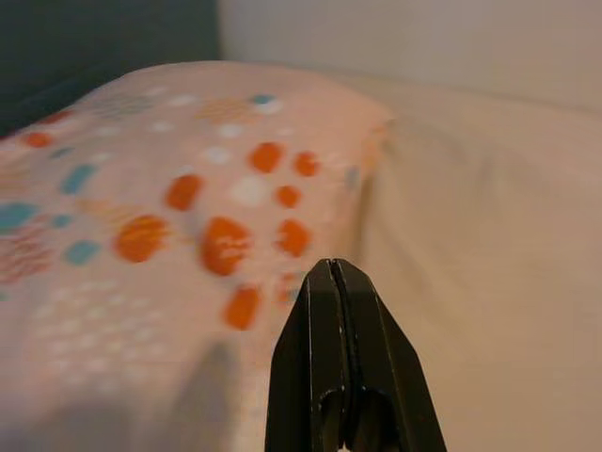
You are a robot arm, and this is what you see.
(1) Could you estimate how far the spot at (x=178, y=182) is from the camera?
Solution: 0.261 meters.
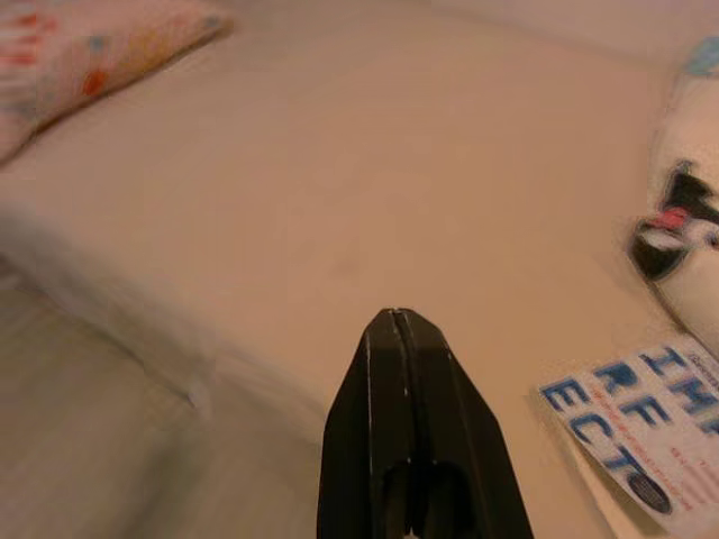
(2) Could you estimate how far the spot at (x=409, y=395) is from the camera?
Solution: 0.076 meters.
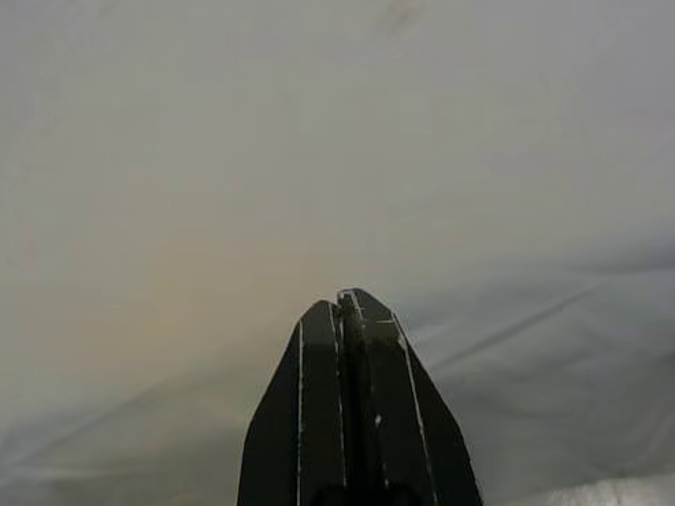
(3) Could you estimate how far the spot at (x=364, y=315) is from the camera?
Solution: 0.090 meters.
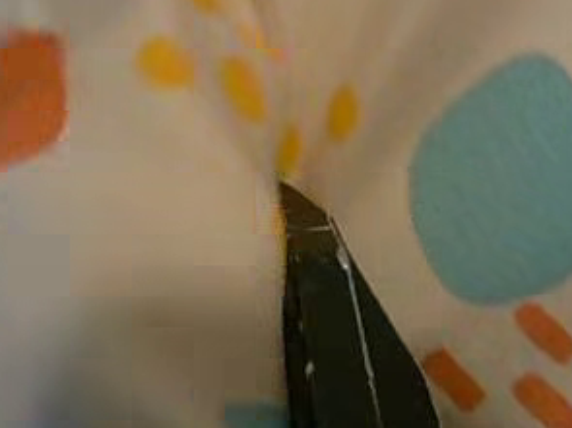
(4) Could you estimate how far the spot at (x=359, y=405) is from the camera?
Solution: 0.071 meters.
